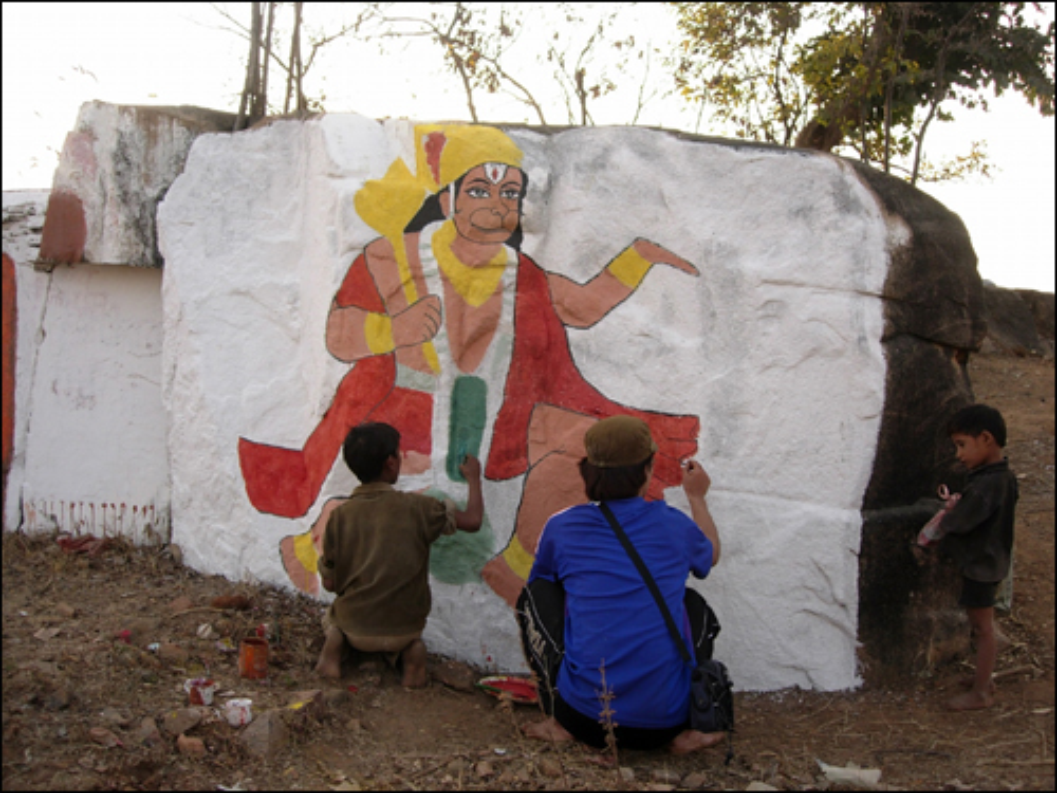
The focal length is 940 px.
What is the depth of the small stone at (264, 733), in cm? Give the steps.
Endpoints: (244, 746), (286, 724)
Real span: about 13.1 cm
Span in pixels = sqrt((286 - 244)^2 + (746 - 724)^2) = 47 px
Depth = focal length * real span / span in pixels = 940 * 13.1 / 47 = 262.0 cm
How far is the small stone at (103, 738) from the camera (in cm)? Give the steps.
Endpoints: (89, 730), (122, 744)
Real span: about 9.5 cm
Span in pixels = sqrt((122 - 89)^2 + (744 - 730)^2) = 36 px
Depth = focal length * real span / span in pixels = 940 * 9.5 / 36 = 248.1 cm
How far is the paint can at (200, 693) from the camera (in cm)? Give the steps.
Endpoints: (184, 689), (216, 689)
Real span: about 9.6 cm
Span in pixels = 216 - 184 = 32 px
Depth = focal length * real span / span in pixels = 940 * 9.6 / 32 = 282.0 cm
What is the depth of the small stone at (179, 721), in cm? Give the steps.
Endpoints: (162, 727), (201, 713)
Real span: about 11.7 cm
Span in pixels = sqrt((201 - 162)^2 + (727 - 713)^2) = 41 px
Depth = focal length * real span / span in pixels = 940 * 11.7 / 41 = 268.2 cm
